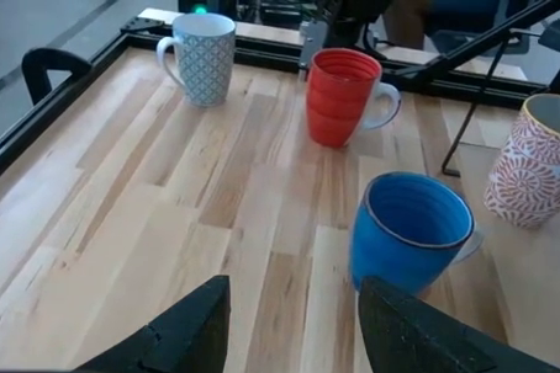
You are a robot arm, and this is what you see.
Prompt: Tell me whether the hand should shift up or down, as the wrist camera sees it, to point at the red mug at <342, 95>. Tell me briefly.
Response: I'd say up.

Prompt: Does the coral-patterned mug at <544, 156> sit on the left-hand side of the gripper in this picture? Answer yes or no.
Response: no

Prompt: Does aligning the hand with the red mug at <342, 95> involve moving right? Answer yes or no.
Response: yes

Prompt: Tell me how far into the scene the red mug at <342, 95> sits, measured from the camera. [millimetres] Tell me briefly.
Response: About 470 mm from the camera.

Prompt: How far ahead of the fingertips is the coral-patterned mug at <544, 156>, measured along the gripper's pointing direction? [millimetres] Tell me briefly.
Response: 249 mm.

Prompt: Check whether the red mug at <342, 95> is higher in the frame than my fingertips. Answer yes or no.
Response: Yes.

